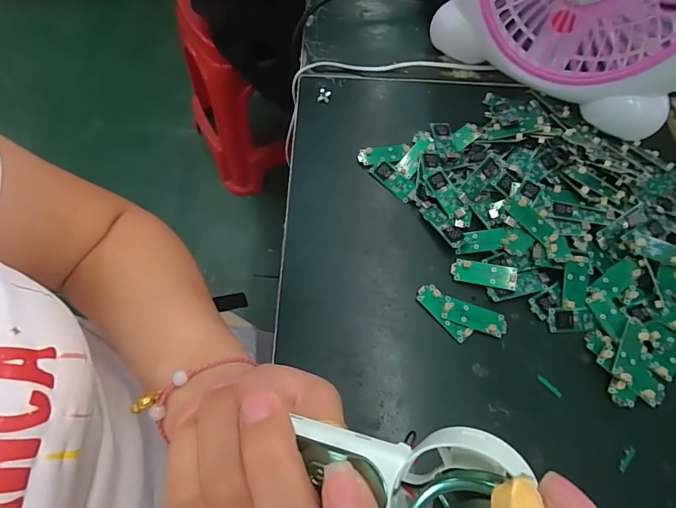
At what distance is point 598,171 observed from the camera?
0.35m

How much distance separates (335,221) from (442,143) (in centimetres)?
13.0

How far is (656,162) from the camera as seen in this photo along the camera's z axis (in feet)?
1.24

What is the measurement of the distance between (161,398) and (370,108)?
33.0cm

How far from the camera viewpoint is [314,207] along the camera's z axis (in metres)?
0.36

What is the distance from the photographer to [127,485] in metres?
0.27

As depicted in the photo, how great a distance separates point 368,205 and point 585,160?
0.20 metres

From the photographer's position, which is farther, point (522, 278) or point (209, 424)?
point (522, 278)

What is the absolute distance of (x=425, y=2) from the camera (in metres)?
0.47

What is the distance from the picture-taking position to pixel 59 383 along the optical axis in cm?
17.5

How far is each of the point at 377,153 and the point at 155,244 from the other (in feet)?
0.70

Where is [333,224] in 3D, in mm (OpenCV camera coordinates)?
(-4, -26, 356)

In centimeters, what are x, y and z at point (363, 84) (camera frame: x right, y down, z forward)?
(2.9, -18.6, 43.6)

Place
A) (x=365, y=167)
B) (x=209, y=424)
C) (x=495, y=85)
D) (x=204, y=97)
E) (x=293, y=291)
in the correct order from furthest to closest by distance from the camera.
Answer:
(x=204, y=97), (x=495, y=85), (x=365, y=167), (x=293, y=291), (x=209, y=424)

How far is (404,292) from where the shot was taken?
0.33 meters

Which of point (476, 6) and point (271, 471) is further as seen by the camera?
point (476, 6)

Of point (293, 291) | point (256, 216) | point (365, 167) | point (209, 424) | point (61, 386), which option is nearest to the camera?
point (209, 424)

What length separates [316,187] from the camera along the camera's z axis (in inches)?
14.65

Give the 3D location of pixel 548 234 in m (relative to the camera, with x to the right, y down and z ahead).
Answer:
(0.174, -0.016, 0.329)

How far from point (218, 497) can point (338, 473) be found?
39 millimetres

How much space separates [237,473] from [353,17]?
51.1 centimetres

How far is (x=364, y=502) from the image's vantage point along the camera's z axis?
0.375ft

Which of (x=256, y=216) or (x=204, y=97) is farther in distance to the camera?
(x=256, y=216)
